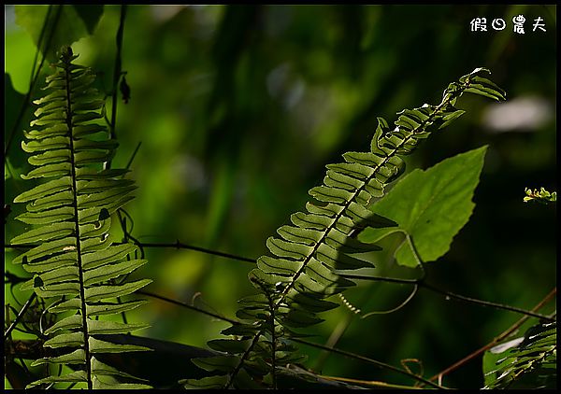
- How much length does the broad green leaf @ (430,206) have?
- about 12.3 centimetres
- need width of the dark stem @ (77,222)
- about 0.2 centimetres
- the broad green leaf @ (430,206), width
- about 6.6 centimetres
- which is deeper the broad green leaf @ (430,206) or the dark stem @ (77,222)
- the broad green leaf
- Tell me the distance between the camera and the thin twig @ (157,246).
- about 95.1 centimetres
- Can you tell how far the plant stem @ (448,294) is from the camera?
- about 96.9 centimetres
